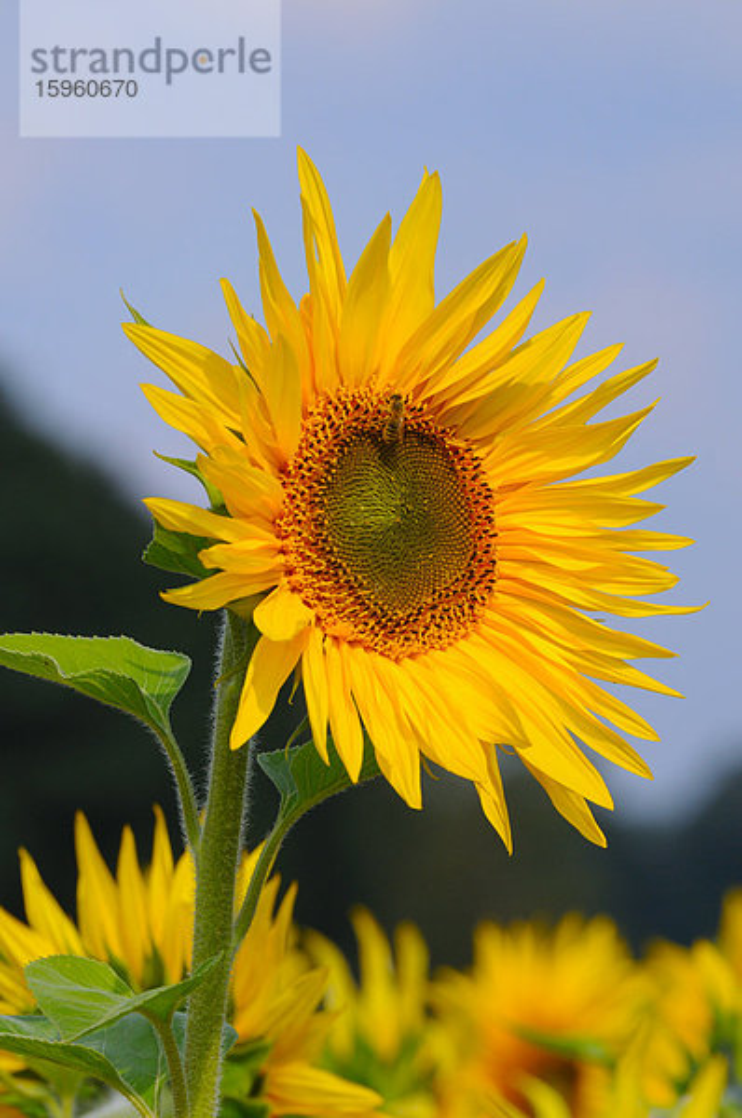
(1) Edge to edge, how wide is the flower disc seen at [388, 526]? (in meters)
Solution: Approximately 0.098 meters.
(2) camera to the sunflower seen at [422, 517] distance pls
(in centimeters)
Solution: Approximately 78.8 centimeters.
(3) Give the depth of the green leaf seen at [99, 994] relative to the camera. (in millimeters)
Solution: Approximately 689 millimeters.
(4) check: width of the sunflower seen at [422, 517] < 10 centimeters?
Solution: No.
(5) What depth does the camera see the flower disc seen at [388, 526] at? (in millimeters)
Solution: Approximately 778 millimeters.
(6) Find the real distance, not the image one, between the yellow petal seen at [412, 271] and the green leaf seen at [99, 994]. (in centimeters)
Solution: Approximately 26.8 centimeters.
